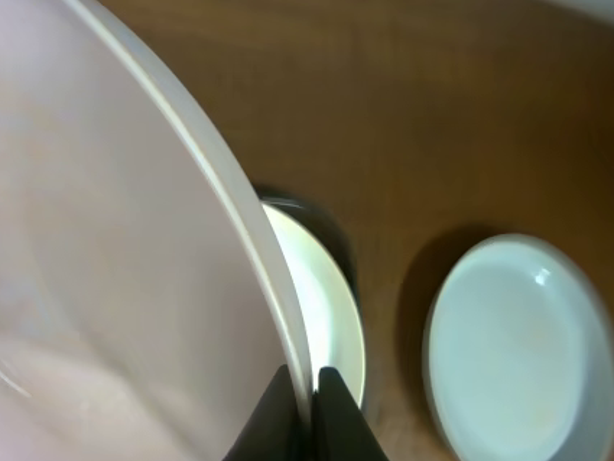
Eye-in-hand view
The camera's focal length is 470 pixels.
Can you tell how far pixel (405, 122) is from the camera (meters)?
0.395 m
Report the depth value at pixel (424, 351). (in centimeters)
33.0 cm
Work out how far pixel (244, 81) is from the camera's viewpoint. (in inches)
13.3 in
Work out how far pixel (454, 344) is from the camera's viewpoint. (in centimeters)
34.8 cm
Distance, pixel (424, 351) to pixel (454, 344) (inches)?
1.3 in
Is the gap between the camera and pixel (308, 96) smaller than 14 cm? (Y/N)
N
